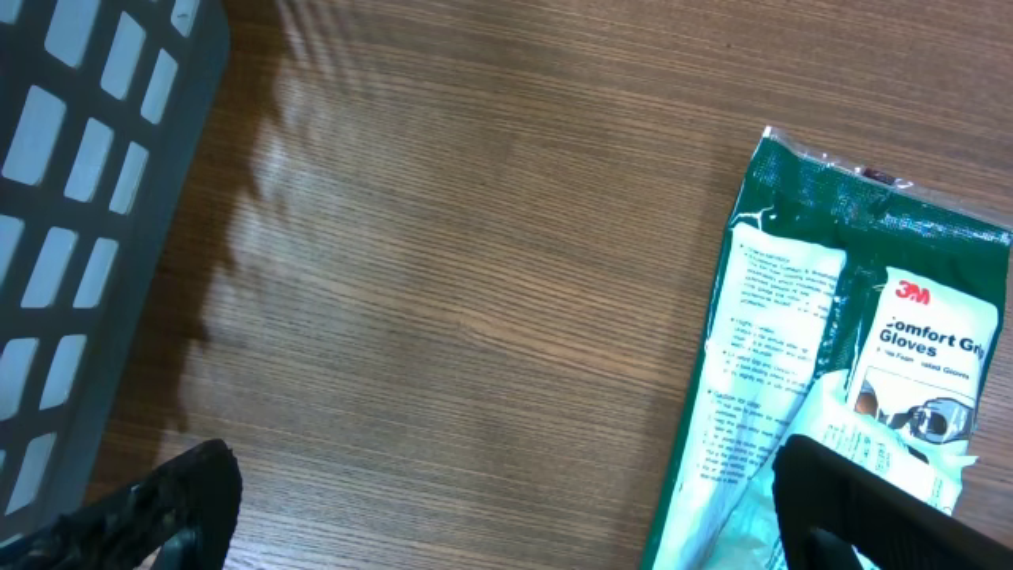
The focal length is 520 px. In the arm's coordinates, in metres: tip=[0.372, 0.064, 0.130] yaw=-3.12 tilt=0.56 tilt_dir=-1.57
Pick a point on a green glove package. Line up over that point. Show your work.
Green glove package: at (860, 293)
Going straight down, the gripper lands at: (501, 391)
Gap right in the image ≈ 0.162 m
Gap up in the image ≈ 0.047 m
Image right, in the arm's axes = (cos(yaw), sin(yaw)) = (cos(-3.12), sin(-3.12)) = (-1.000, -0.022)
Image up, in the arm's axes = (-sin(yaw), cos(yaw)) = (0.022, -1.000)
Move = gap right * image right + gap up * image up = 0.162 * (-1.000, -0.022) + 0.047 * (0.022, -1.000) = (-0.161, -0.051) m
Goal = tip + move = (0.372, 0.064) + (-0.161, -0.051) = (0.211, 0.013) m
Distance to move = sqrt((-0.161)^2 + (-0.051)^2) = 0.169 m
Lined up to begin with (within 0.02 m)? 0.169 >= 0.02, so no
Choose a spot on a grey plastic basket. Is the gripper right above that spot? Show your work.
Grey plastic basket: at (111, 62)
Going straight down, the gripper lands at: (501, 391)
Gap right in the image ≈ -0.129 m
Gap up in the image ≈ 0.111 m
Image right, in the arm's axes = (cos(yaw), sin(yaw)) = (cos(-3.12), sin(-3.12)) = (-1.000, -0.022)
Image up, in the arm's axes = (-sin(yaw), cos(yaw)) = (0.022, -1.000)
Move = gap right * image right + gap up * image up = -0.129 * (-1.000, -0.022) + 0.111 * (0.022, -1.000) = (0.131, -0.108) m
Goal = tip + move = (0.372, 0.064) + (0.131, -0.108) = (0.503, -0.044) m
Distance to move = sqrt(0.131^2 + (-0.108)^2) = 0.170 m
Lined up (within 0.02 m)? 0.170 >= 0.02, so no
